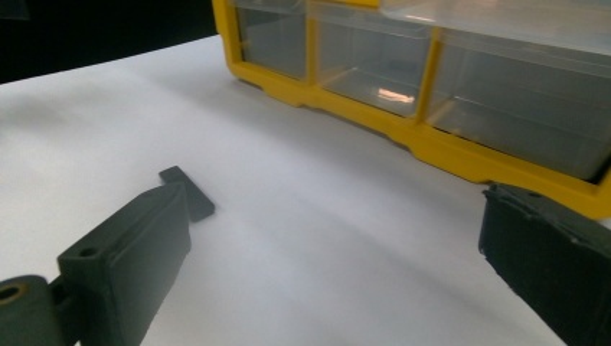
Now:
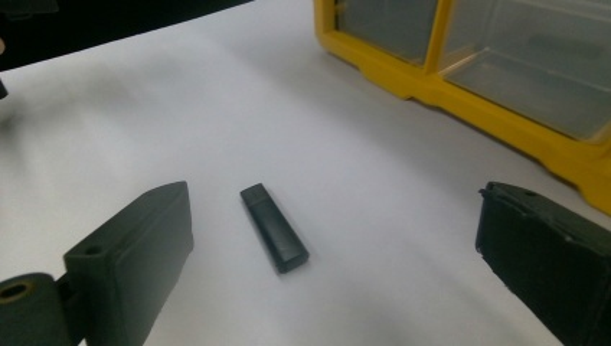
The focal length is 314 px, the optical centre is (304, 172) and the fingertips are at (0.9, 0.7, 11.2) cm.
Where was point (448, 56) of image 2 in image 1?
[325, 72]
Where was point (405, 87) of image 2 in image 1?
[296, 96]
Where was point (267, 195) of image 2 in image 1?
[182, 172]
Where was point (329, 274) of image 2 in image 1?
[231, 219]
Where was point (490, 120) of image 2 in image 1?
[354, 112]
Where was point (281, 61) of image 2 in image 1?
[198, 86]
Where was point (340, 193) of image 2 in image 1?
[244, 169]
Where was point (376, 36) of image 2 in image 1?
[273, 63]
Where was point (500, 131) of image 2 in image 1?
[362, 120]
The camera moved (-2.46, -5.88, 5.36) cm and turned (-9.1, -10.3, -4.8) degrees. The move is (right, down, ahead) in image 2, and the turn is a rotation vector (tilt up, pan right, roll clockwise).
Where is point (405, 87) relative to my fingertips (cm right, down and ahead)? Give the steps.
In image 1: (296, 96)
Lens distortion: small
With the camera's turn undone = (296, 96) rotated by (9.1, 10.3, 4.8) degrees = (363, 41)
Parallax in y = 41 - 87 = -46 px
Pixels from centre = 41 - 172 = -131 px
Depth = (focal length * move down - pixels from centre * move ahead) / parallax = (314 * (-5.88) - (-131) * 5.36) / (-46) = (-1846.32 - (-702.16)) / (-46) = -1144.16 / (-46) = 24.9 cm
Right of the camera = (x - centre x) * depth / focal length = (405 - 304) * 24.9 / 314 = 8.0 cm
Down from the camera = (y - centre y) * depth / focal length = (87 - 172) * 24.9 / 314 = -6.7 cm
Offset = (right, down, depth) - fingertips = (8.0, -6.7, 24.9) - (0.9, 0.7, 11.2) = (7.1, -7.4, 13.7) cm
Between the fingers? no
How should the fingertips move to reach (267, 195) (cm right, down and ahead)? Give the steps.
In image 1: (182, 172)
Lens distortion: small
With the camera's turn undone = (182, 172) rotated by (9.1, 10.3, 4.8) degrees = (245, 115)
Parallax in y = 115 - 195 = -80 px
Pixels from centre = 115 - 172 = -57 px
Depth = (focal length * move down - pixels from centre * move ahead) / parallax = (314 * (-5.88) - (-57) * 5.36) / (-80) = (-1846.32 - (-305.52)) / (-80) = -1540.8 / (-80) = 19.3 cm
Right of the camera = (x - centre x) * depth / focal length = (267 - 304) * 19.3 / 314 = -2.3 cm
Down from the camera = (y - centre y) * depth / focal length = (195 - 172) * 19.3 / 314 = 1.4 cm
Offset = (right, down, depth) - fingertips = (-2.3, 1.4, 19.3) - (0.9, 0.7, 11.2) = (-3.2, 0.7, 8.1) cm
Between the fingers? no
